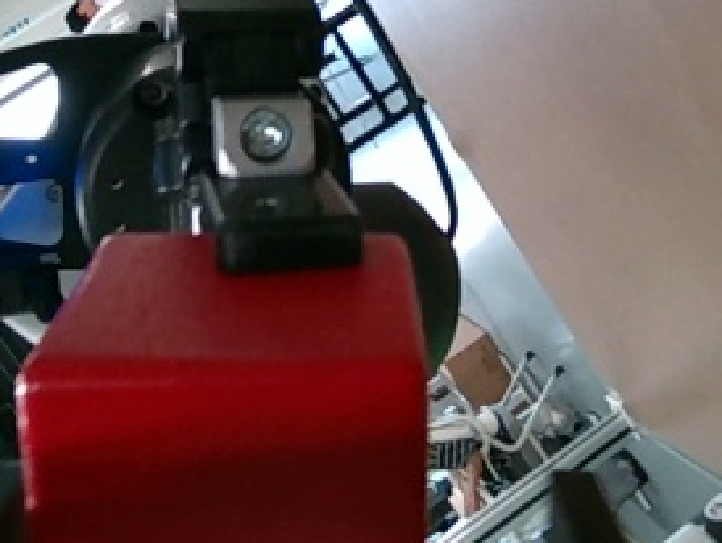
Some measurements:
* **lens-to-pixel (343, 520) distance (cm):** 13
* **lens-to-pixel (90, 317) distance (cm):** 14
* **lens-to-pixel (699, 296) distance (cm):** 99
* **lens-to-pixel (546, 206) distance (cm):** 126
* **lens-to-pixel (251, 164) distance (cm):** 17
